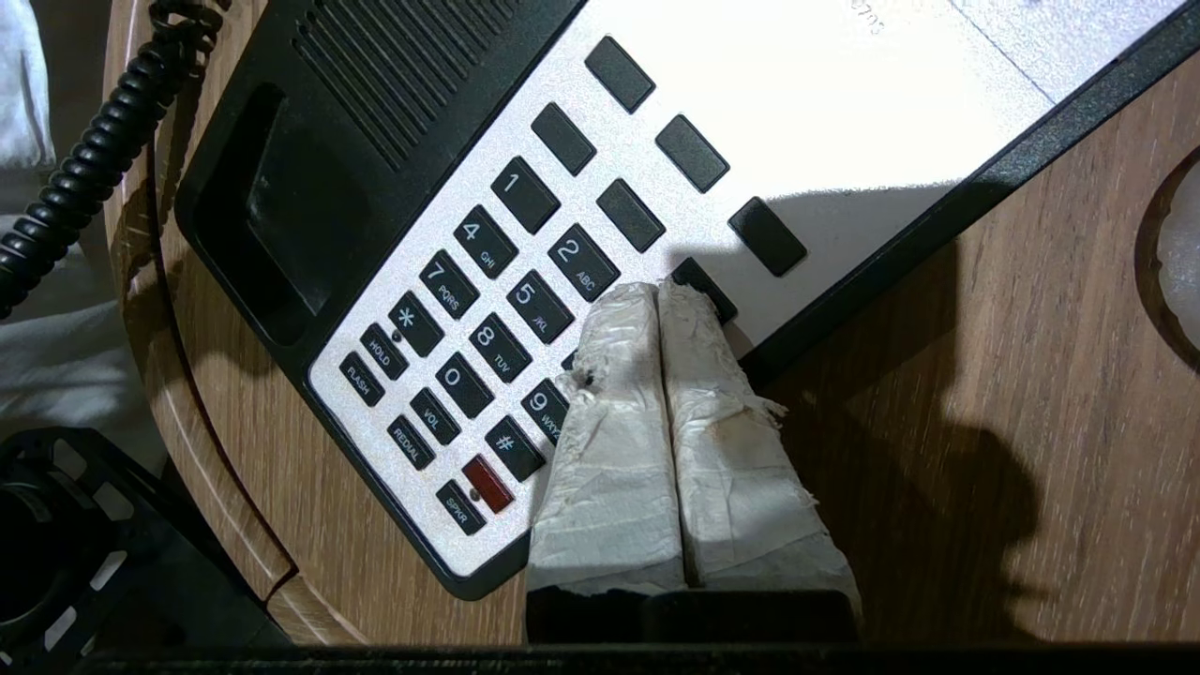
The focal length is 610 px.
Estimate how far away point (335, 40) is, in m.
0.140
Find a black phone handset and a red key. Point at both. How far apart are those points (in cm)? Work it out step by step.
Black phone handset: at (169, 59), depth ≈ 20.5 cm
Red key: at (498, 498), depth ≈ 15.2 cm
Difference across the image ≈ 18.3 cm
Depth difference = 20.5 - 15.2 = 5.3 cm
Total distance = sqrt(difference across the image^2 + depth difference^2) = sqrt(18.3^2 + 5.3^2) = 19.1 cm
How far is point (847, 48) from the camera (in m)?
0.102
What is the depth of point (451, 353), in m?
0.148
